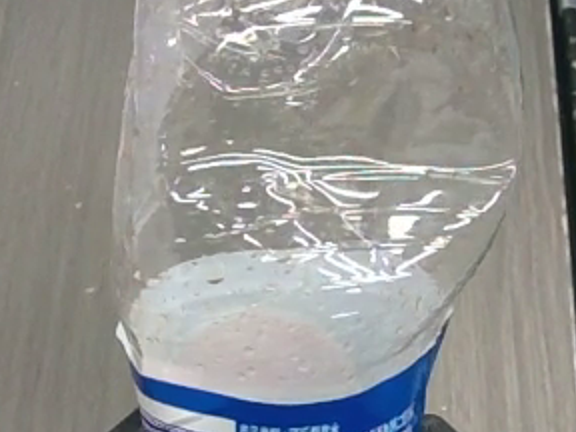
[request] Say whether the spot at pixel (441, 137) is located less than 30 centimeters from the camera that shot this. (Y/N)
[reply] Y
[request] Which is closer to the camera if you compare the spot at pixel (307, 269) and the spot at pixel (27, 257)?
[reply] The spot at pixel (307, 269) is in front.
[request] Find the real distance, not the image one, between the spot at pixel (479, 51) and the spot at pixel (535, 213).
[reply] About 31.1 centimeters apart.
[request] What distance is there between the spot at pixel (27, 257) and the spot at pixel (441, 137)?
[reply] Around 31.9 centimeters.
